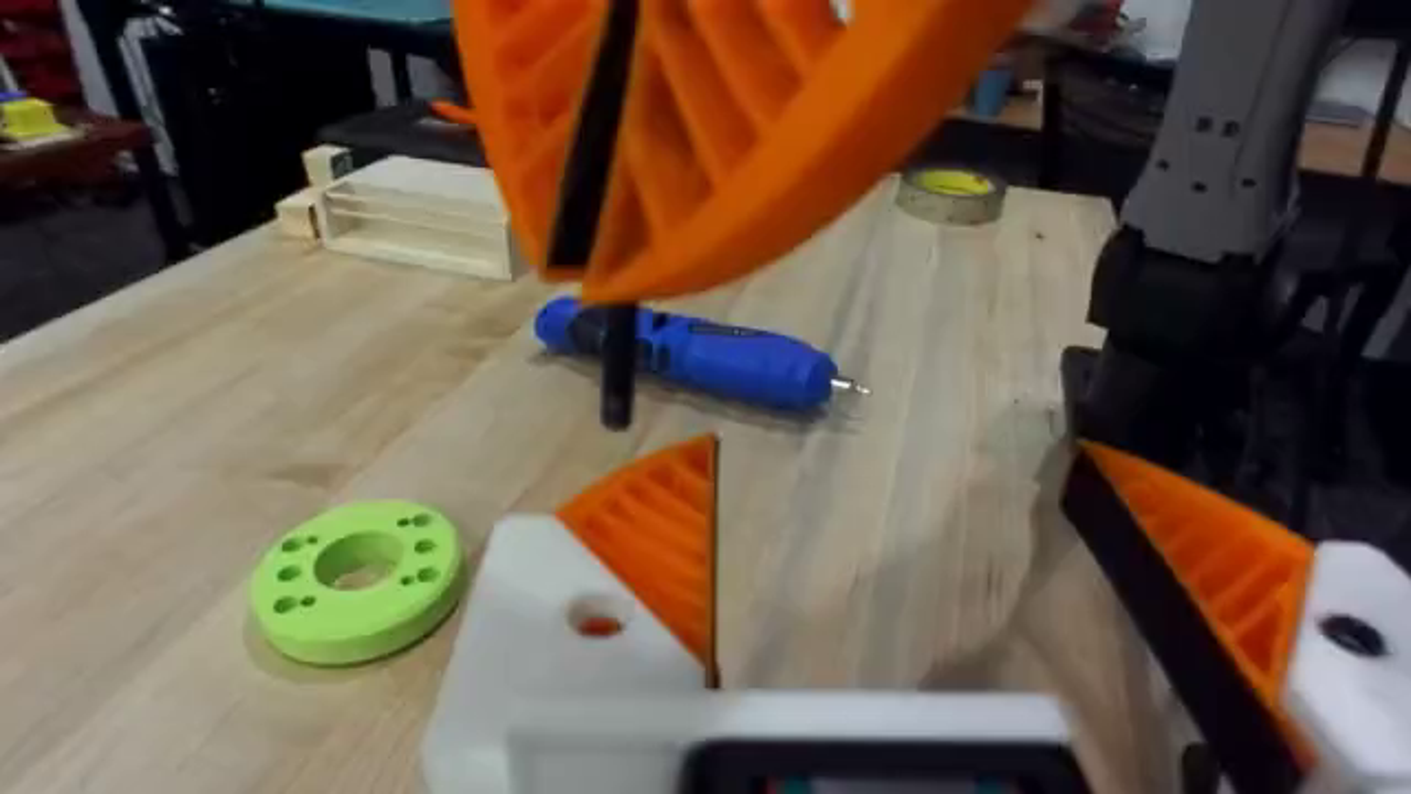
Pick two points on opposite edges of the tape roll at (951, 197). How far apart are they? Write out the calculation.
Physical size ≈ 10.4 cm
Edges: (898, 196), (1004, 196)
Size in pixels = 1004 - 898 = 106 px
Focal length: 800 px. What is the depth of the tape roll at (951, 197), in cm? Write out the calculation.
Depth = focal length × physical size / size in pixels = 800 × 10.4 / 106 = 78.5 cm
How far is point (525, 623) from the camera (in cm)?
12.0
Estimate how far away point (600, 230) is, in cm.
11.9
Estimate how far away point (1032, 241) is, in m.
0.763
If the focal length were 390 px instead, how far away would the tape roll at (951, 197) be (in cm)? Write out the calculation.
Depth = focal length × physical size / size in pixels = 390 × 10.4 / 106 = 38.3 cm
